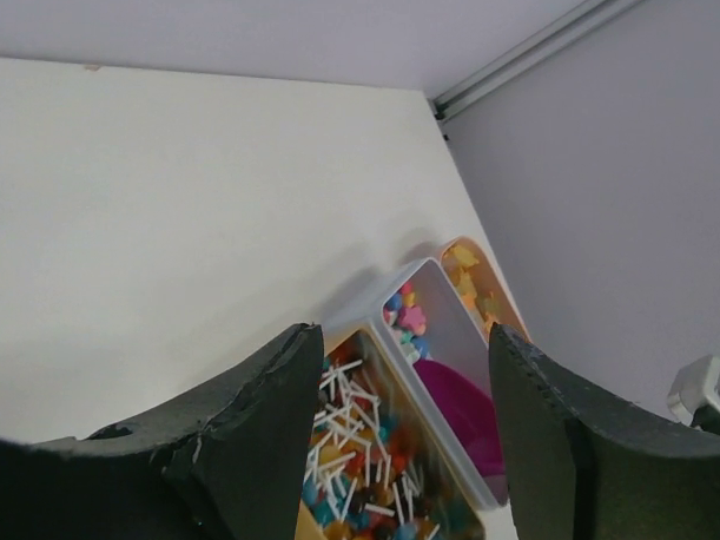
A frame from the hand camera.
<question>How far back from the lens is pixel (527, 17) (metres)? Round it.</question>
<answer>0.54m</answer>
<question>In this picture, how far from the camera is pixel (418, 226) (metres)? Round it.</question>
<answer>0.53m</answer>
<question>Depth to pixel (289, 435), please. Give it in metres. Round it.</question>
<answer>0.11m</answer>
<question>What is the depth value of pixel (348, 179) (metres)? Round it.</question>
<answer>0.47m</answer>
